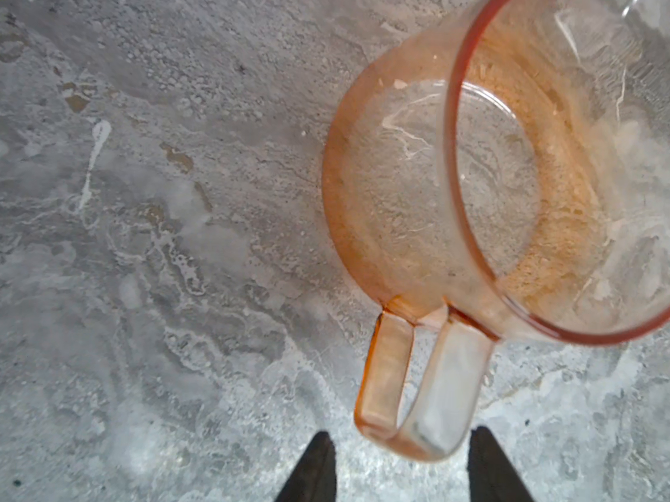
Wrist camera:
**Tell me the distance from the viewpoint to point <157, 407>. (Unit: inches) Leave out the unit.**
6.0

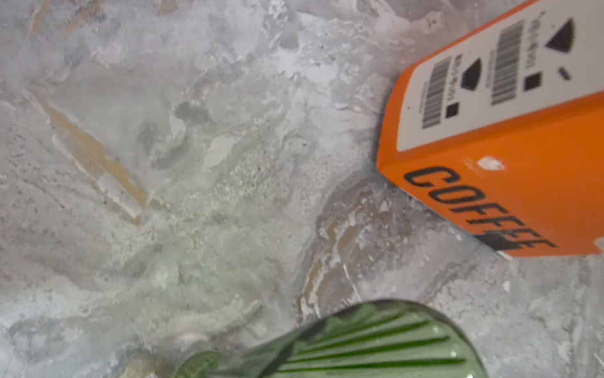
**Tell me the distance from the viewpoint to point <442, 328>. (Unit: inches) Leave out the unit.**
4.4

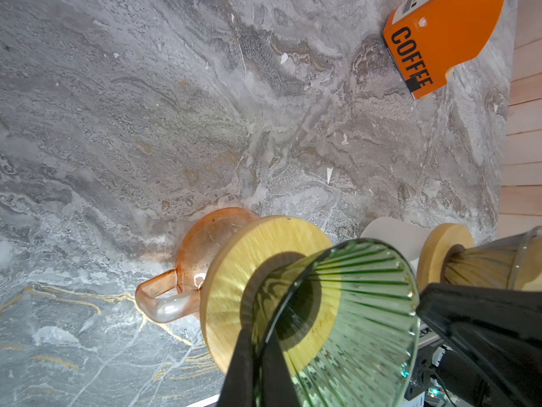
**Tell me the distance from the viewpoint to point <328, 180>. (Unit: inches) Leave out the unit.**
11.5

